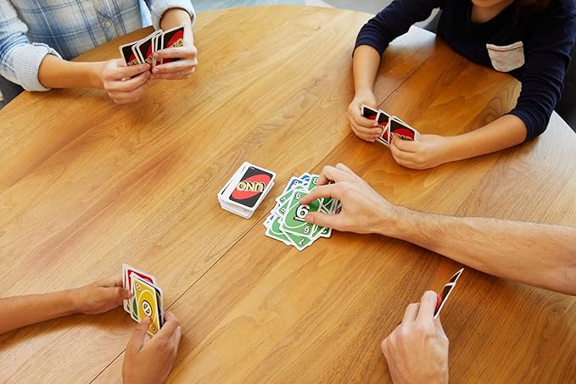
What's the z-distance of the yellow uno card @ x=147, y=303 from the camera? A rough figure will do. Its depth is about 921 mm.
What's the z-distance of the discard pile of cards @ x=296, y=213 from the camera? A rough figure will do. Its depth is about 1053 mm.
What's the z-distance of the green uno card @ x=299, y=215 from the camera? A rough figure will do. Its depth is about 1049 mm.
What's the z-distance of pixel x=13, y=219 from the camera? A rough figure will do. Its depth is about 1045 mm.
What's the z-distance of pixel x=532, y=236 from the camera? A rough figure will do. Its depth is about 960 mm.
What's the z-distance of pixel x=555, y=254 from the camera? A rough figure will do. Its depth is about 941 mm.
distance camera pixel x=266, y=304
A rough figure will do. That's 956 mm.
